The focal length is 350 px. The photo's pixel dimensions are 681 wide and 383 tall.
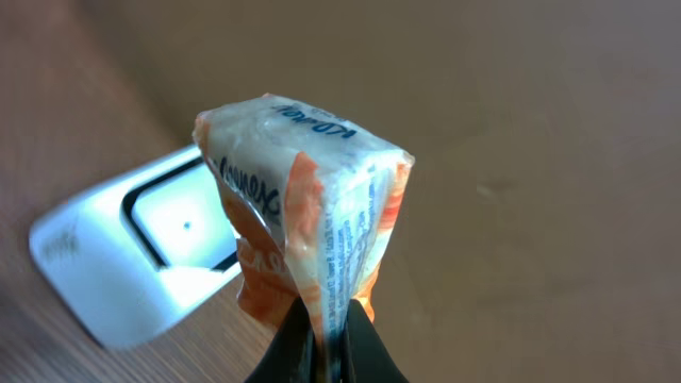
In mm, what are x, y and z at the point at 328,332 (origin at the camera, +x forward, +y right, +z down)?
(78, -2, 32)

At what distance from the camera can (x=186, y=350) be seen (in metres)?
0.253

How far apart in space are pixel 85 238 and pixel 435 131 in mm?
222

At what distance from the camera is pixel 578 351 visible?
27.5cm

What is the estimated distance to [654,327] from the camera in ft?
0.798

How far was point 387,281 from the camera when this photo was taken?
0.314 metres

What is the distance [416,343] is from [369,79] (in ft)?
0.829

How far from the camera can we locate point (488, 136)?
227 mm

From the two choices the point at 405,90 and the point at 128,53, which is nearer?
the point at 405,90

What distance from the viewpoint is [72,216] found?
184 millimetres

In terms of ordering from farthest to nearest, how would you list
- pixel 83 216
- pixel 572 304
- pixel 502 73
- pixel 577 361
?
pixel 577 361 → pixel 572 304 → pixel 502 73 → pixel 83 216

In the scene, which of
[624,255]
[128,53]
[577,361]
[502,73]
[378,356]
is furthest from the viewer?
[128,53]

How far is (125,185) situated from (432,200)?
205mm

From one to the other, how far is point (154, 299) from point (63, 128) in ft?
0.493

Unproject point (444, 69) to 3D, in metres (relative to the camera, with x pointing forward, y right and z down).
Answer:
(0.219, 0.068, -0.077)

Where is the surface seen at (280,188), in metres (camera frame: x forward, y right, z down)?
(0.076, -0.012, 0.000)

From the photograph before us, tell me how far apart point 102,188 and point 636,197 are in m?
0.315

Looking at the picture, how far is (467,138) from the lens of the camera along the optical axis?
0.232 m

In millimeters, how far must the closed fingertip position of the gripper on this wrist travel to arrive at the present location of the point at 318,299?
22

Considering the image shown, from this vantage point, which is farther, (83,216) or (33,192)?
(33,192)

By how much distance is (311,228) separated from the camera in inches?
2.90

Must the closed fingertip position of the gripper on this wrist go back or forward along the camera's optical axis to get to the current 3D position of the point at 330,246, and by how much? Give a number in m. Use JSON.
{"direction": "back", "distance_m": 0.019}

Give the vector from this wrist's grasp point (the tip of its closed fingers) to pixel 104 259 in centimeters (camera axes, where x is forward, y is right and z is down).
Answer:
(9.4, -12.8, 0.3)

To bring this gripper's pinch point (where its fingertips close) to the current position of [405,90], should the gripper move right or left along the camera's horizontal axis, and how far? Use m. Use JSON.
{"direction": "right", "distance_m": 0.047}

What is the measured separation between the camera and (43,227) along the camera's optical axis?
19.1 centimetres

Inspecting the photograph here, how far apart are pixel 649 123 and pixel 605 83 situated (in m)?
0.033
